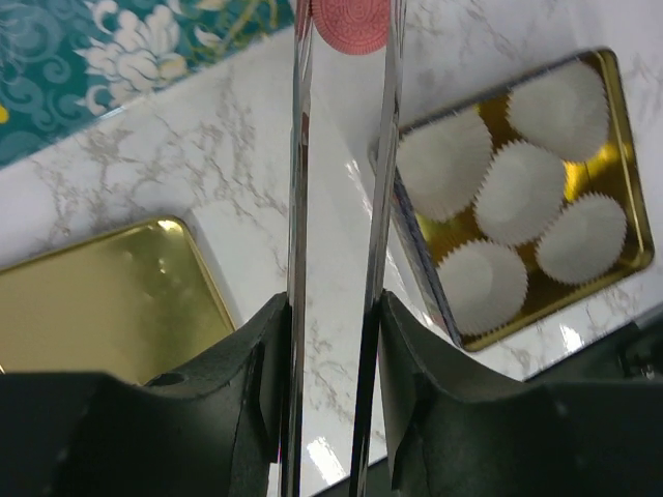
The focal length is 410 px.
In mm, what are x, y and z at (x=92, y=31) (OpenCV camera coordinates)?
(-156, -139, 255)

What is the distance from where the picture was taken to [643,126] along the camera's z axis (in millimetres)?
343

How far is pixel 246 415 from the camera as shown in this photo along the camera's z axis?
0.073 metres

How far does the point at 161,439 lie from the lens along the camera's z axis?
4.6cm

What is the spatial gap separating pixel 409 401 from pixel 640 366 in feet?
1.378

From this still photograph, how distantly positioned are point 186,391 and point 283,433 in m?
0.067

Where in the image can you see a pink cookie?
[350,23]

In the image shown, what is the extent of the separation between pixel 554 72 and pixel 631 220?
129 millimetres

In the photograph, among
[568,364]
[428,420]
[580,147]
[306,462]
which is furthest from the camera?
[568,364]

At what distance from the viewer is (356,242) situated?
320 millimetres

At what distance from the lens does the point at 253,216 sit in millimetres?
302

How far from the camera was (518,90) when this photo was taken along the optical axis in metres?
0.288

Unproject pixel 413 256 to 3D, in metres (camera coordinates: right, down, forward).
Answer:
(0.059, 0.005, 0.315)

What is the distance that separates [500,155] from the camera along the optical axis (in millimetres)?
289

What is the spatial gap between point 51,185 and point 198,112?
112mm

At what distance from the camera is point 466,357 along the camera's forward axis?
0.286ft

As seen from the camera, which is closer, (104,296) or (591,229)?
(104,296)

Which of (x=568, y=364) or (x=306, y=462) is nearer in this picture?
(x=306, y=462)
